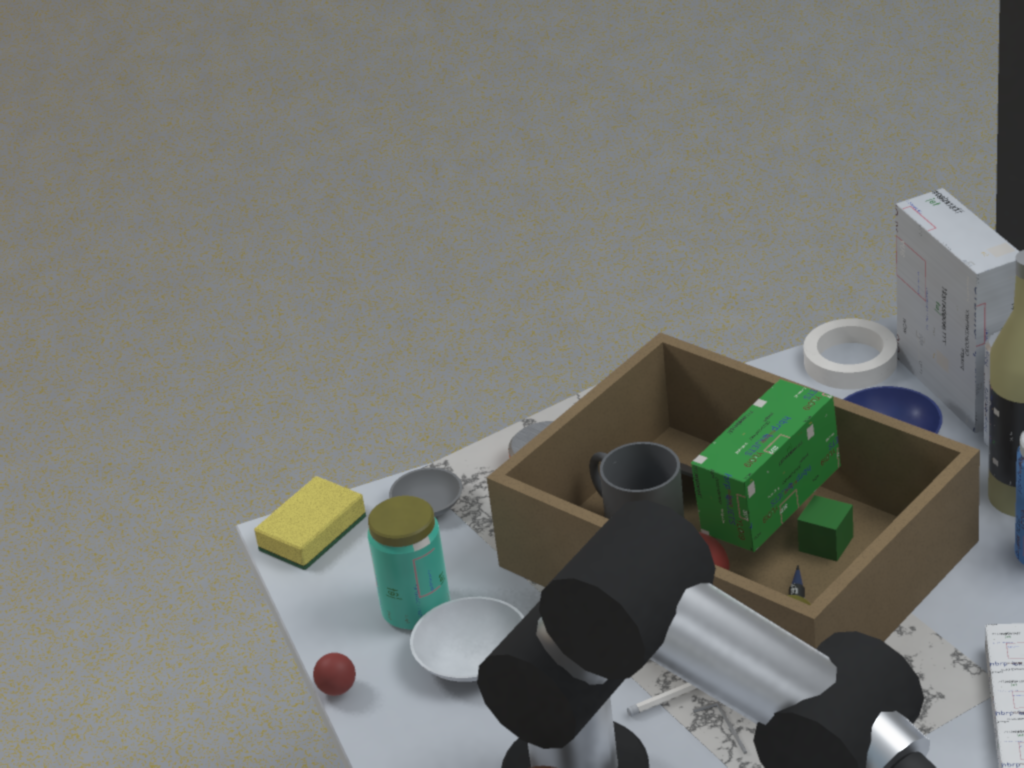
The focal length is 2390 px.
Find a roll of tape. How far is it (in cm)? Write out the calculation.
Position in the image: (852, 372)
Edges: (804, 354), (896, 354)
Size in pixels = 896 - 804 = 92 px
Actual size ≈ 10.4 cm
Distance = focal length * actual size / size in pixels = 2390 * 10.4 / 92 = 270.2 cm
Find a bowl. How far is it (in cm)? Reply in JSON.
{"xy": [461, 635], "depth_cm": 243.8}
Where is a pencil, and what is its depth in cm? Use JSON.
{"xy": [660, 699], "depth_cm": 232.6}
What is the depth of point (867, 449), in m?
2.49
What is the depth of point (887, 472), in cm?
249.1
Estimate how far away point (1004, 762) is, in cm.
218.0
